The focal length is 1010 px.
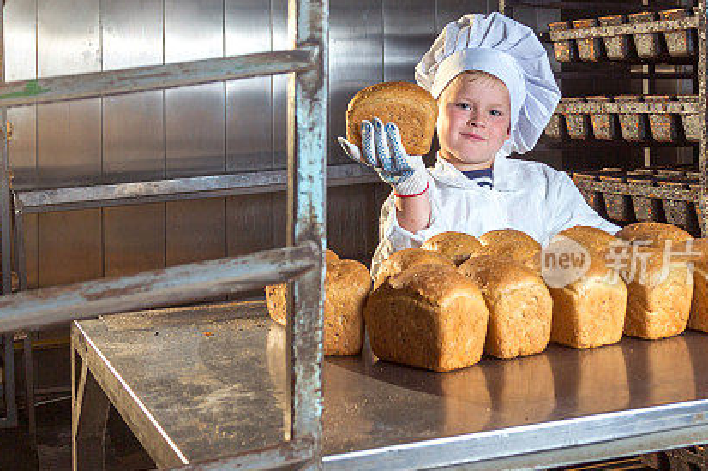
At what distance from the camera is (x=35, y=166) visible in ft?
18.8

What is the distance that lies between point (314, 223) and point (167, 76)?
0.82ft

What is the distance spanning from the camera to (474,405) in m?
1.53

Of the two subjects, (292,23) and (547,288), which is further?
(547,288)

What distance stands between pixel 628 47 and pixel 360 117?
5.60 ft

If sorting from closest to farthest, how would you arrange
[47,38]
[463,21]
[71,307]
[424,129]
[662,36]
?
1. [71,307]
2. [424,129]
3. [463,21]
4. [662,36]
5. [47,38]

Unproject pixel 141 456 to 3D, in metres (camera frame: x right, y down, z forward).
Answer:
(-0.92, 0.96, 4.26)

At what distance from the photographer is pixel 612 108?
384cm

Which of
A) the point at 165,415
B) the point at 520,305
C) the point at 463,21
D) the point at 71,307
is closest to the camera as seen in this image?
the point at 71,307

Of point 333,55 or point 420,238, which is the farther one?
point 333,55

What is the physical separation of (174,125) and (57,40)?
862 millimetres

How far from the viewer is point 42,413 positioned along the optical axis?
4.98 m

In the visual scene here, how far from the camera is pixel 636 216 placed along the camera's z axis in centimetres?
375

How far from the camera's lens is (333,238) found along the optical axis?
264 inches

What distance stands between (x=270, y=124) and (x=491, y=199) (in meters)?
3.83

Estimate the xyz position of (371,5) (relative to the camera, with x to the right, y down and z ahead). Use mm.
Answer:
(102, -1487, 6634)

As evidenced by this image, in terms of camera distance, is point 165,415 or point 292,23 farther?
point 165,415

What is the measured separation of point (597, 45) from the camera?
3.93 metres

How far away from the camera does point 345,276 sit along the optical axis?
1861 millimetres

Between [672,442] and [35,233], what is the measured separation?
15.9ft

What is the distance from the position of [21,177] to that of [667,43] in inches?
145

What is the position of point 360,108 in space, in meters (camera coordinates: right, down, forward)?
(0.01, -0.30, 2.45)

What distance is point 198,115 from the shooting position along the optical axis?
20.3ft
